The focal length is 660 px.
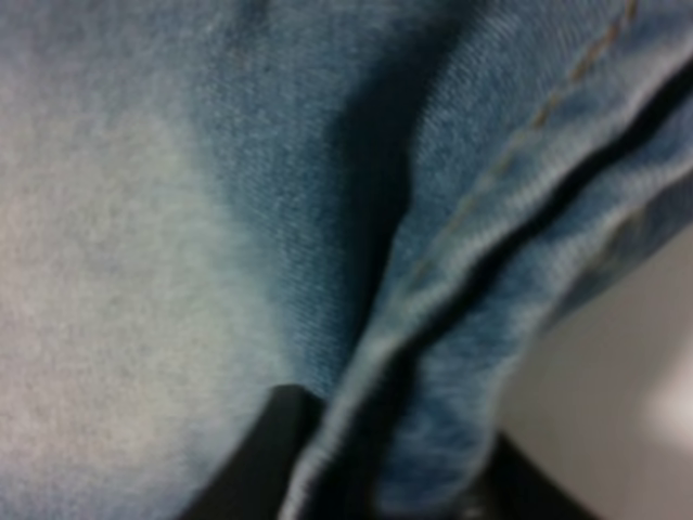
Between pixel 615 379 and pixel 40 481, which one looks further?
pixel 40 481

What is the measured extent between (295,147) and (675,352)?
0.078 meters

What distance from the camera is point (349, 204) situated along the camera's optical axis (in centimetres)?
12.0

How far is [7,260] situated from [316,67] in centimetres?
7.8

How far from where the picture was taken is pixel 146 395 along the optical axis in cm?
13.8

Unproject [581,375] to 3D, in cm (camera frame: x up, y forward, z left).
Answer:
(-2.2, 12.5, -4.4)

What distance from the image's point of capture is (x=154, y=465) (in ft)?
0.460

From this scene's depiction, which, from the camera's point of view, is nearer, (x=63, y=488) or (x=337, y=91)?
(x=337, y=91)

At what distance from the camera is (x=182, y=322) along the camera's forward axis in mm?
135

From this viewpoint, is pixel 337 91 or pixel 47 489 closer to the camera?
pixel 337 91

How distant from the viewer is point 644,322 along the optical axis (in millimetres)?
121

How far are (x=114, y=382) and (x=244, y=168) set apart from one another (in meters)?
0.054

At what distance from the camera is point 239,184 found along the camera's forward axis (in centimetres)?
12.5

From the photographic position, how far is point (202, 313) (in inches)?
5.29

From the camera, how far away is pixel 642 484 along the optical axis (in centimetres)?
12.4

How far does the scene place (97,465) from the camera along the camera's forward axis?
0.468 ft

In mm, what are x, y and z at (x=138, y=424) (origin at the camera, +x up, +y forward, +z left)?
(-34, 140, 44)

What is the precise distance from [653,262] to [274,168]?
7.0cm

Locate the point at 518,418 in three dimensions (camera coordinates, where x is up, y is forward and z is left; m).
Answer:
(-0.031, 0.128, -0.033)
